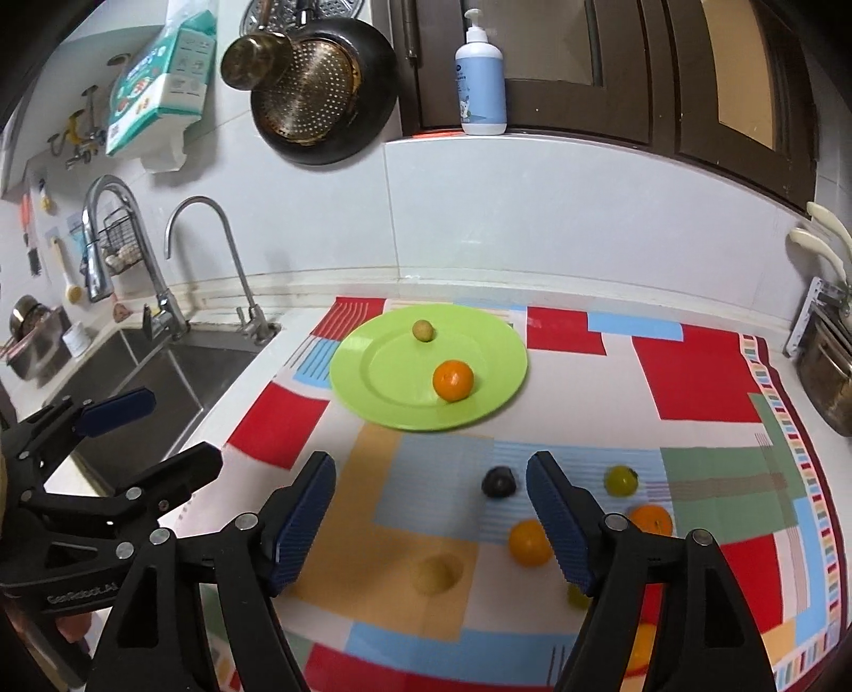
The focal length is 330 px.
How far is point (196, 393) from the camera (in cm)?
39.7
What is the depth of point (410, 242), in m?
0.435
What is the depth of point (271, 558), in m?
0.062
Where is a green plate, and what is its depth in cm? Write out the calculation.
Location: (383, 371)
Endpoints: (330, 367), (526, 367)
Apparent size = 526 − 330 = 196 px
True size ≈ 21.5 cm
Depth = focal length × true size / apparent size = 330 × 21.5 / 196 = 36.2 cm
